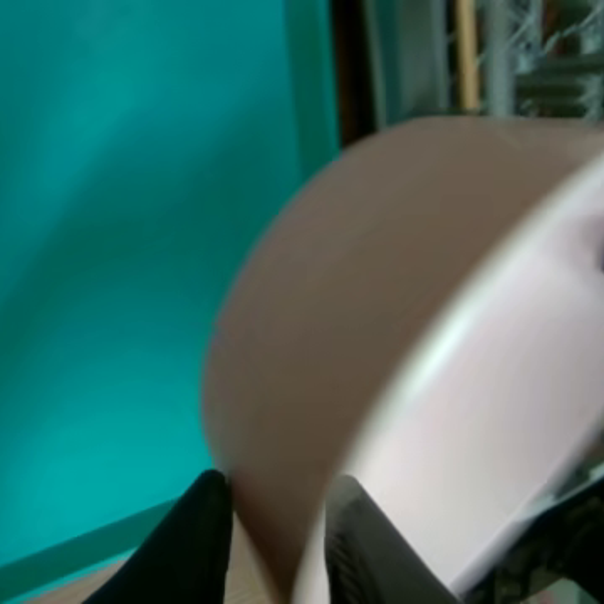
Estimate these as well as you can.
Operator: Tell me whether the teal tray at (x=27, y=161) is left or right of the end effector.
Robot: Left
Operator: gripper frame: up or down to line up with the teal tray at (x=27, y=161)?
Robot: Up
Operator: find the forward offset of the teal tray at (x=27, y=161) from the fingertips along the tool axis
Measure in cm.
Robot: 16.0 cm
